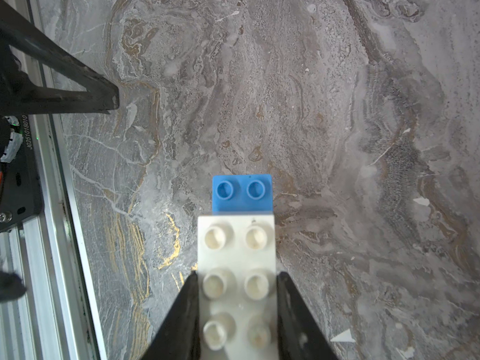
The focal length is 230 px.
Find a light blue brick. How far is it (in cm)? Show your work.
Location: (241, 191)
Edges: (212, 195), (272, 194)
Size in the image = √((272 - 212)² + (195 - 194)²) = 60 px
Real size ≈ 2.9 cm
Distance from the camera = focal length × real size / size in the image = 230 × 2.9 / 60 = 11.1 cm
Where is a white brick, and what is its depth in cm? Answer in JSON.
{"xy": [236, 238], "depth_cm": 9.4}
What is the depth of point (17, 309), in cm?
24.9
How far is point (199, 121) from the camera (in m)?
0.26
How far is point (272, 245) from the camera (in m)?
0.09
